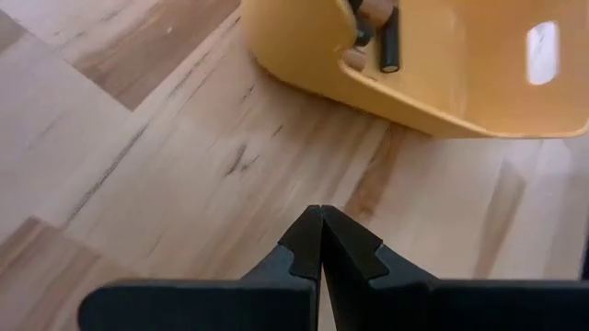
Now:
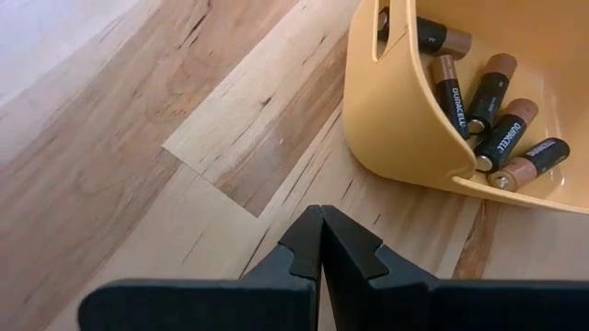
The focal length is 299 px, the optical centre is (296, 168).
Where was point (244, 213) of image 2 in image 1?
[115, 105]
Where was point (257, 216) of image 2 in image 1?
[132, 110]
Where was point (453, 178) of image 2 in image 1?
[343, 67]
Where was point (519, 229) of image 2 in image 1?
[421, 156]
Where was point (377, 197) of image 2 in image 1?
[280, 107]
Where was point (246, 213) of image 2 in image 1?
[118, 105]
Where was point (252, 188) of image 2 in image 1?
[128, 78]
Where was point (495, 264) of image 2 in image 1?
[395, 186]
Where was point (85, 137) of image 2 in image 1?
out of view
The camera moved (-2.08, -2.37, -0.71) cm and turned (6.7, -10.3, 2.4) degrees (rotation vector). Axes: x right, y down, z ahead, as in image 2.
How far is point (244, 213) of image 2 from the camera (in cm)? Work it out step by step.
Same point in image 1: (115, 105)
Lens distortion: small
Without the rotation = (115, 105) rotated by (-6.7, 10.3, -2.4) degrees = (183, 150)
Shift in y = 150 - 213 = -63 px
Pixels from centre = 150 - 168 = -18 px
Depth = (focal length * move down - pixels from centre * move ahead) / shift = (299 * (-2.37) - (-18) * (-0.71)) / (-63) = (-708.63 - 12.78) / (-63) = -721.41 / (-63) = 11.5 cm
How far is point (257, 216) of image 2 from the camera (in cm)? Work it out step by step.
Same point in image 1: (132, 110)
Lens distortion: small
Without the rotation = (132, 110) rotated by (-6.7, 10.3, -2.4) degrees = (197, 154)
Shift in y = 154 - 216 = -62 px
Pixels from centre = 154 - 168 = -14 px
Depth = (focal length * move down - pixels from centre * move ahead) / shift = (299 * (-2.37) - (-14) * (-0.71)) / (-62) = (-708.63 - 9.94) / (-62) = -718.57 / (-62) = 11.6 cm
